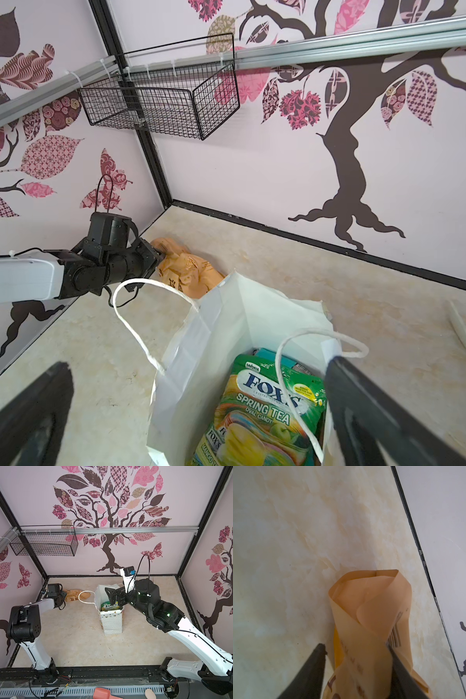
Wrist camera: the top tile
Input: How far should I advance the hand so its fingertips are level with the handle at x=312, y=331? Give it in m. Number only.
Output: 0.158
Input: Sideways distance, fingertips to the handle at x=312, y=331? Give it in m.
Output: 0.138 to the right
